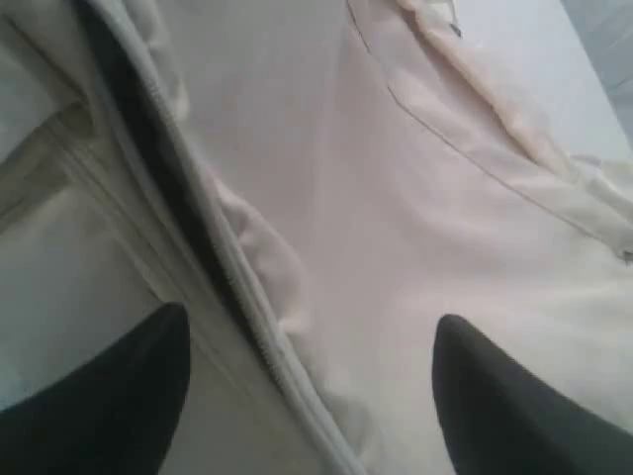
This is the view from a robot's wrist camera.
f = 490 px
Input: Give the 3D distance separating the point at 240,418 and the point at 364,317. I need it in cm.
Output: About 7.7 cm apart.
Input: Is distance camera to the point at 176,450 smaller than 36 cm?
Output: Yes.
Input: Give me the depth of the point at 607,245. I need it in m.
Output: Maybe 0.306 m.
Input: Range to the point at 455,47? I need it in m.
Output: About 0.359 m from the camera.
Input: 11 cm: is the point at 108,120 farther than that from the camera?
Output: Yes.
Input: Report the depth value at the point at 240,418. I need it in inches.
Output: About 7.7 in.
